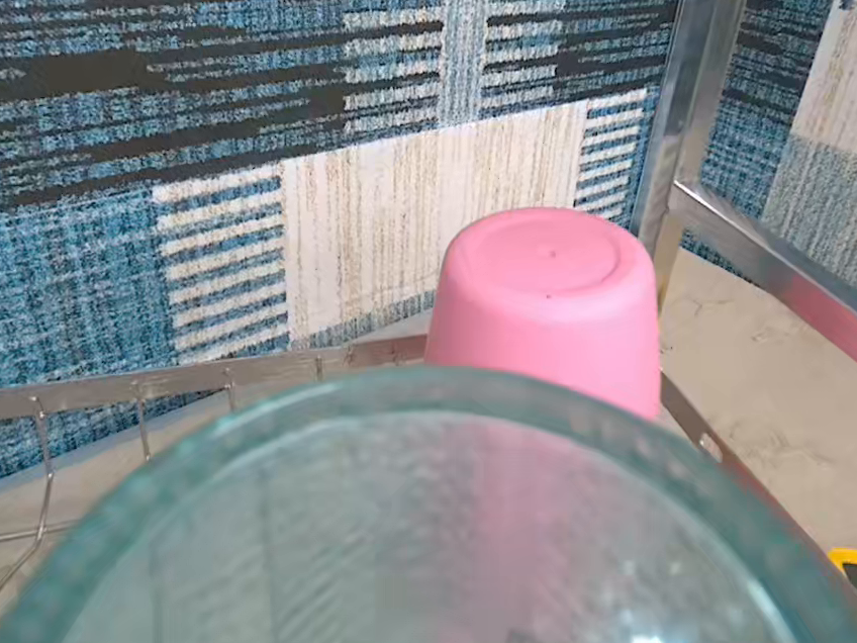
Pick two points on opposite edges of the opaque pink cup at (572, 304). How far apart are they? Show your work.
Actual size ≈ 6.0 cm
Endpoints: (442, 271), (658, 326)
Apparent size = √((658 − 442)² + (326 − 271)²) = 223 px
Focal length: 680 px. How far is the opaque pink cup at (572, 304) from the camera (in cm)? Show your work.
Depth = focal length × actual size ÷ apparent size = 680 × 6.0 ÷ 223 = 18.3 cm
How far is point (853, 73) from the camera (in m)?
0.471
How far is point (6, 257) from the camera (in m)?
0.303
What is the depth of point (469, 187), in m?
0.469
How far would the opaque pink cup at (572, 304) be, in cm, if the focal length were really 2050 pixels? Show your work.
Depth = focal length × actual size ÷ apparent size = 2050 × 6.0 ÷ 223 = 55.2 cm
